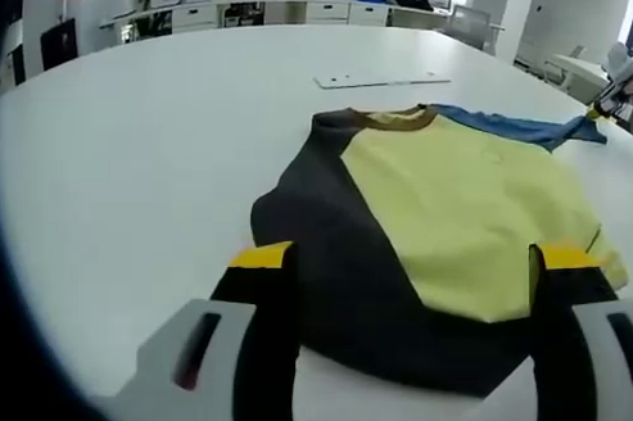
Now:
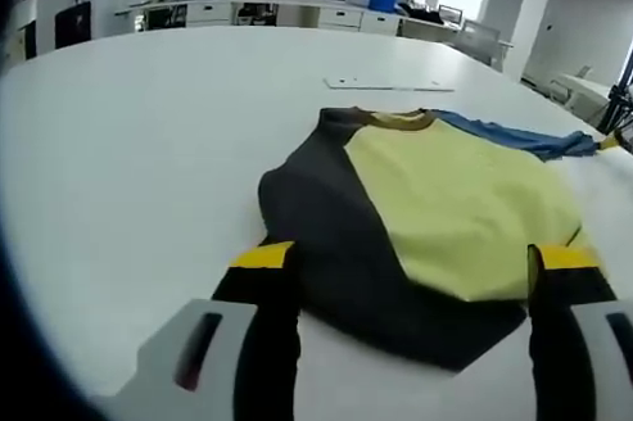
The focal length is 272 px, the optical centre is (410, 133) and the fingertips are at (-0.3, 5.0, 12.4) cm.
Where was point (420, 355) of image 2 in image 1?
[436, 385]
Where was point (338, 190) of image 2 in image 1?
[337, 207]
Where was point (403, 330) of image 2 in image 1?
[422, 362]
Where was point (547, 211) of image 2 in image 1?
[564, 212]
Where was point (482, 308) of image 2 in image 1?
[502, 329]
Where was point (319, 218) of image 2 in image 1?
[320, 246]
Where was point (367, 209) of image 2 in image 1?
[371, 227]
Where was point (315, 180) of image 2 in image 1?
[312, 197]
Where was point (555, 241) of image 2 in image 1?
[575, 248]
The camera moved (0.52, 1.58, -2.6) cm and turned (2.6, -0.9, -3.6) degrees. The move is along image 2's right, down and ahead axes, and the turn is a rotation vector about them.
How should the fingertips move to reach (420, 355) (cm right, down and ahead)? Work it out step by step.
Same point in image 1: (436, 385)
Lens distortion: too large to triangulate
Estimated depth: about 13.0 cm
Right of the camera: about 0.6 cm
Down from the camera: about 14.2 cm
From the fingertips = (right, down, depth) - fingertips = (0.6, 14.2, 13.0) - (-0.3, 5.0, 12.4) = (0.9, 9.2, 0.6) cm
Between the fingers? no
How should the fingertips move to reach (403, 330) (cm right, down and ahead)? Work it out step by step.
Same point in image 1: (422, 362)
Lens distortion: too large to triangulate
Estimated depth: about 13.4 cm
Right of the camera: about -0.4 cm
Down from the camera: about 12.0 cm
From the fingertips = (right, down, depth) - fingertips = (-0.4, 12.0, 13.4) - (-0.3, 5.0, 12.4) = (-0.1, 7.0, 1.0) cm
Between the fingers? no
